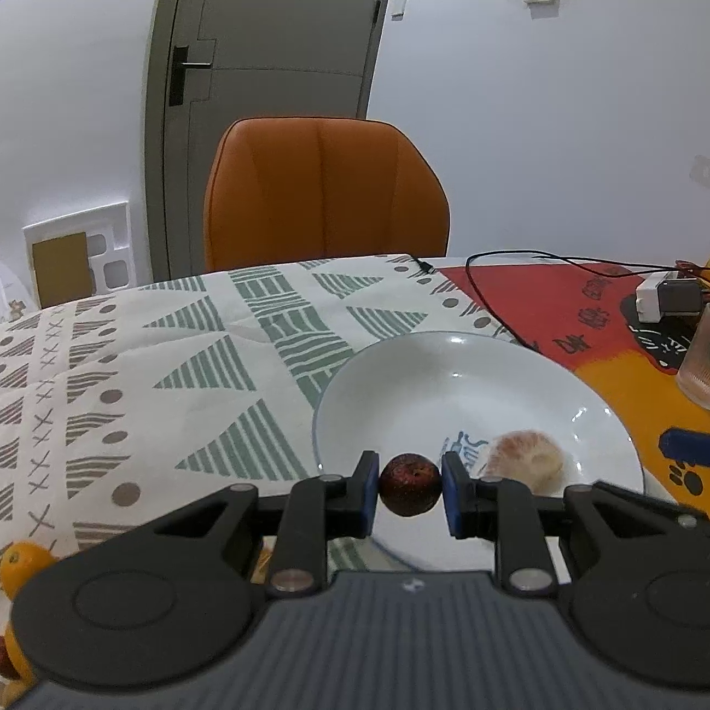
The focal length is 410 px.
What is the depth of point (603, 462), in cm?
25.3
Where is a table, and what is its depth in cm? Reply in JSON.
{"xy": [143, 382], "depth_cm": 25.8}
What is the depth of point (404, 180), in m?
0.742
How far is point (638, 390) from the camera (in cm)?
38.8
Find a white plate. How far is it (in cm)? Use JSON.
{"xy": [418, 382], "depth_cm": 29.7}
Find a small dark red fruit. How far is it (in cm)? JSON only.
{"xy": [408, 484], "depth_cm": 12.6}
